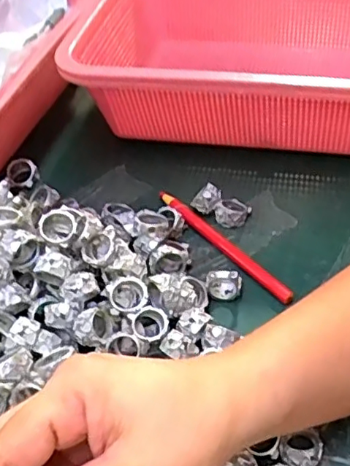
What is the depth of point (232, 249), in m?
0.403
